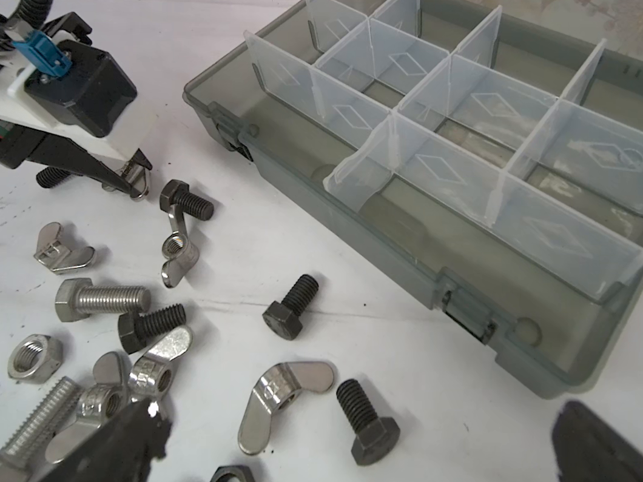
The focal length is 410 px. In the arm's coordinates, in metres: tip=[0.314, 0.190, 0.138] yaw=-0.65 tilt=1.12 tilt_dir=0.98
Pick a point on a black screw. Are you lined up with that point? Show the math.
Black screw: pixel (375, 431)
Going straight down, the gripper lands at: (375, 473)
Error right in the image ≈ 0.002 m
Error up in the image ≈ 0.013 m
Image right, in the arm's axes = (cos(yaw), sin(yaw)) = (cos(-0.65), sin(-0.65)) = (0.796, -0.605)
Image up, in the arm's axes = (-sin(yaw), cos(yaw)) = (0.605, 0.796)
Move = error right · image right + error up · image up = 0.002 · (0.796, -0.605) + 0.013 · (0.605, 0.796) = (0.009, 0.009) m
Goal = tip + move = (0.314, 0.190) + (0.009, 0.009) = (0.323, 0.199) m
Length of the move = √(0.009² + 0.009²) = 0.013 m
Lined up (within 0.02 m)? 0.013 < 0.02, so yes
